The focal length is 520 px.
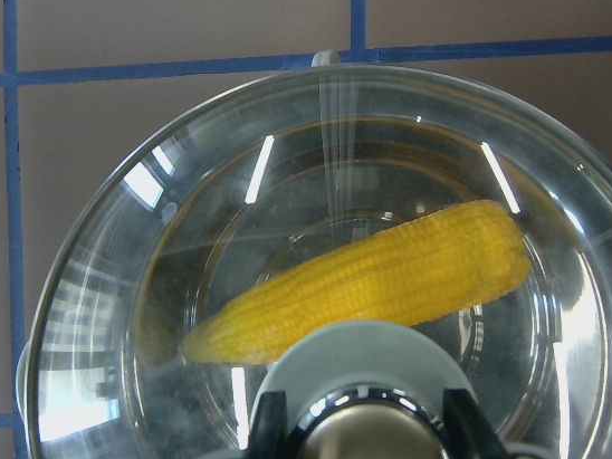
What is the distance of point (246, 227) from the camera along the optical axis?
10.88 inches

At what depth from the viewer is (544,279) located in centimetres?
23.8

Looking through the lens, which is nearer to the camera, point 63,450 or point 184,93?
point 63,450

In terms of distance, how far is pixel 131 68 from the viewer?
1.172ft

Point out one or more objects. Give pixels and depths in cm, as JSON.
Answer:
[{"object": "corn", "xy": [379, 284], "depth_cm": 24.2}, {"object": "lid", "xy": [334, 183], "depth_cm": 26.4}]

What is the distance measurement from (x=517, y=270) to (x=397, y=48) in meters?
0.173

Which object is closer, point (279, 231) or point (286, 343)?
point (286, 343)

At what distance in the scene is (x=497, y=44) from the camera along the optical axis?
326mm

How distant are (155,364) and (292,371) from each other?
0.399 ft

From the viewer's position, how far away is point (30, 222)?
0.366m

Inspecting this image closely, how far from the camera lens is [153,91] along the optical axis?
1.165ft

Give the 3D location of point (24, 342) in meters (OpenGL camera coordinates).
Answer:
(-0.195, -0.078, -0.366)

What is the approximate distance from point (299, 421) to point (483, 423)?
0.159 ft

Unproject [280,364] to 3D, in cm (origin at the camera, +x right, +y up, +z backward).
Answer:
(-0.8, -4.3, -16.5)

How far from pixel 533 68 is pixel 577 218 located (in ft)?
0.518

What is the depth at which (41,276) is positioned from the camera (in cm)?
36.5

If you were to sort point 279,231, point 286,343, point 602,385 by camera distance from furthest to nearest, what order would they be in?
point 279,231 → point 286,343 → point 602,385

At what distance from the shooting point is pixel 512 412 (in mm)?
262
